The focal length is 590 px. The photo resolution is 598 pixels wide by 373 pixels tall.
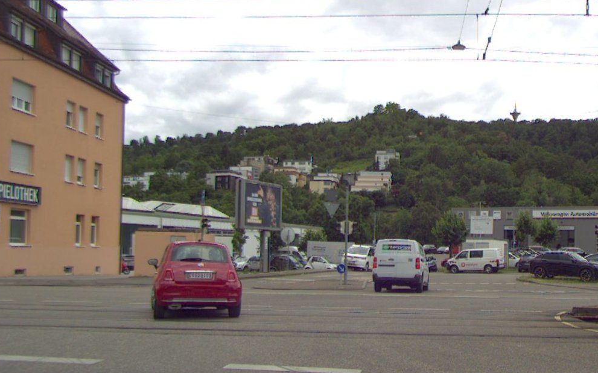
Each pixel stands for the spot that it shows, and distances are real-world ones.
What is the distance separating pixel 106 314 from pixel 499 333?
655cm

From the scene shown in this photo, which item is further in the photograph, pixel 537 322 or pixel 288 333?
pixel 537 322

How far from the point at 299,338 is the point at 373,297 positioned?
7950mm

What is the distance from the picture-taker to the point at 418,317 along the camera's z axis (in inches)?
403

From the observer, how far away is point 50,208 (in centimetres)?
3785

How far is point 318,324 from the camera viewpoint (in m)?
9.23

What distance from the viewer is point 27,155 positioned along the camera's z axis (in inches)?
1416

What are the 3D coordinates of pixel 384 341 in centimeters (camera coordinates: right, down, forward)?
(111, 195, 756)

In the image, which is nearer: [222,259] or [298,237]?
[222,259]

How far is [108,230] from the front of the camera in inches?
1735

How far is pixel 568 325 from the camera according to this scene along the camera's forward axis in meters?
8.88

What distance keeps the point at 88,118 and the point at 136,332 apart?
118ft

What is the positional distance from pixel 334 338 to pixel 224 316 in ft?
11.1

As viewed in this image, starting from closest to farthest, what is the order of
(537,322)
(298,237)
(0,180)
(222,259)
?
(537,322) < (222,259) < (0,180) < (298,237)

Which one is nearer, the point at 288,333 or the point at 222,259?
the point at 288,333

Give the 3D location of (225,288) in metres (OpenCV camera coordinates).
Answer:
(-1.31, 1.83, 11.19)

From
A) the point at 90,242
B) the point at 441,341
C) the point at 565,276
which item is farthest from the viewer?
the point at 90,242

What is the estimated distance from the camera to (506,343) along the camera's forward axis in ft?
24.1

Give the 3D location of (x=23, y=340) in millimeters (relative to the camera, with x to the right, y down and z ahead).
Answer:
(-3182, 1772, 7536)

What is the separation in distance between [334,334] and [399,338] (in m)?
0.91

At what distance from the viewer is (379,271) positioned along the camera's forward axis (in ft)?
69.8

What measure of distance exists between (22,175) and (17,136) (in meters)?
2.03

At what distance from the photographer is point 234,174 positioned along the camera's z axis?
36.3 m
